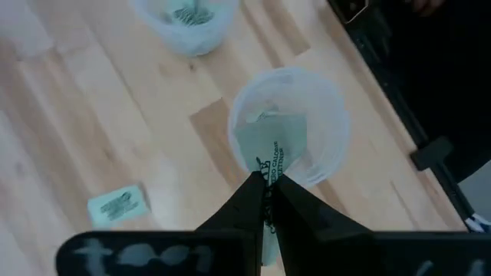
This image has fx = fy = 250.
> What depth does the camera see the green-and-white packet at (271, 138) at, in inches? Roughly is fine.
4
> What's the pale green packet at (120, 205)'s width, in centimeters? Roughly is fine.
3
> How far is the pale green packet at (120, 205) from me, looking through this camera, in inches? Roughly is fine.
11
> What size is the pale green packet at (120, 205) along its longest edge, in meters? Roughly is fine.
0.06
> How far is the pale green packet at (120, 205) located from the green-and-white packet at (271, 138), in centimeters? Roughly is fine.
24
